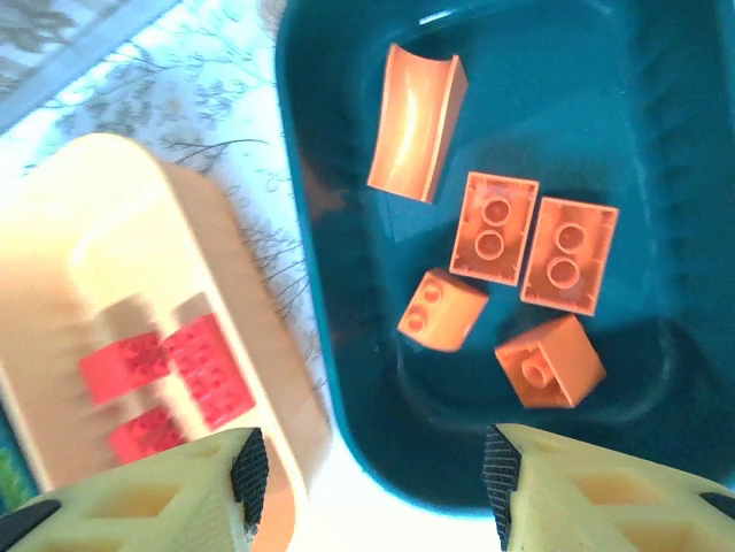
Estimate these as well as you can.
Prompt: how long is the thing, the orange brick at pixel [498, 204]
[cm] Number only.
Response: 4.8

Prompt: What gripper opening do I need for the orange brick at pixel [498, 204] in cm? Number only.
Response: 3.1

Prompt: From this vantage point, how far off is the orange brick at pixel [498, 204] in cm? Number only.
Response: 20.7

